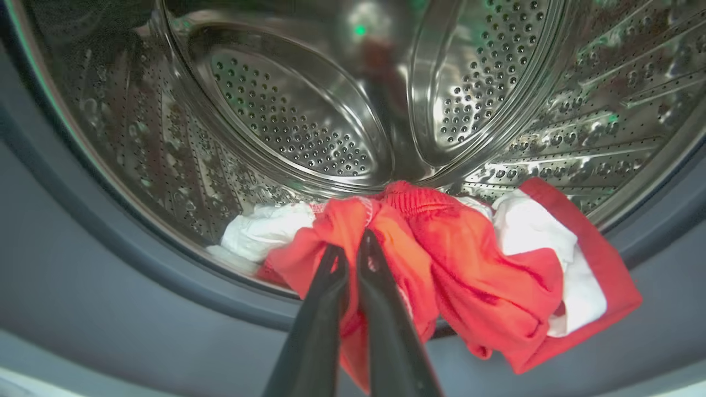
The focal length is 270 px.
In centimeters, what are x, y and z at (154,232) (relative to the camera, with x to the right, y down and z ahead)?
(-12.7, 2.6, 16.7)

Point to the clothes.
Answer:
(442, 259)

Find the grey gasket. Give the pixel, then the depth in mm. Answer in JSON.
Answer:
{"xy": [83, 265], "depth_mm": 122}

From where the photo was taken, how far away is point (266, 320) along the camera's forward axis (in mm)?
187

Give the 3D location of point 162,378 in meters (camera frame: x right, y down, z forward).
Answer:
(-0.098, 0.097, 0.132)

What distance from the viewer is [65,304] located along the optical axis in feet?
0.361

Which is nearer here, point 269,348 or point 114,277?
point 114,277

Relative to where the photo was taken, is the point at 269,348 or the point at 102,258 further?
the point at 269,348

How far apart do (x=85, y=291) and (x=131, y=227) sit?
0.044 metres

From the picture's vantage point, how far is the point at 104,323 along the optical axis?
0.123m

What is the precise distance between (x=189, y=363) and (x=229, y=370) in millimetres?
23

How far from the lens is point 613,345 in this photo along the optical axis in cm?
11.8

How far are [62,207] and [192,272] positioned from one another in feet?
0.263

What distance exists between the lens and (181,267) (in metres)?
0.174

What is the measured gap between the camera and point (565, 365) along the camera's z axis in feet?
0.433

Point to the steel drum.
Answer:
(297, 122)

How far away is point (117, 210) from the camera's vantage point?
0.151m

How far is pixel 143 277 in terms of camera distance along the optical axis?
150 mm

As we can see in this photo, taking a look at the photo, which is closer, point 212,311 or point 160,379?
point 160,379

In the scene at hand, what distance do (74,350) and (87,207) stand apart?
0.227 ft
